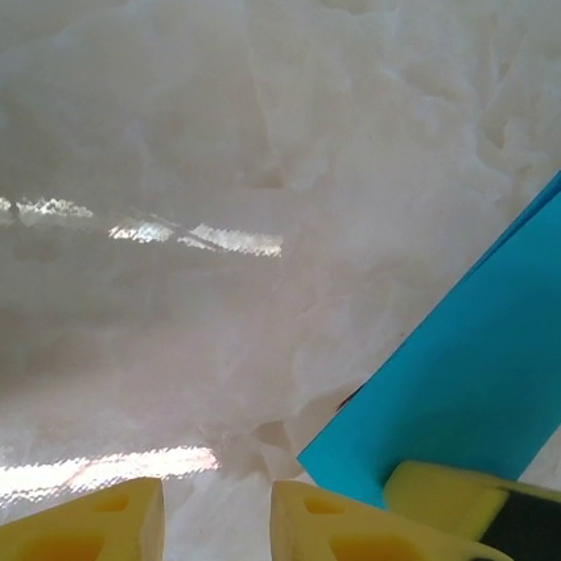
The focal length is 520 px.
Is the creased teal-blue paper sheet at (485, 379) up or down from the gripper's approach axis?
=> Down.
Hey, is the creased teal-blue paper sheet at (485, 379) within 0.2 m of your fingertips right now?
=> Yes.
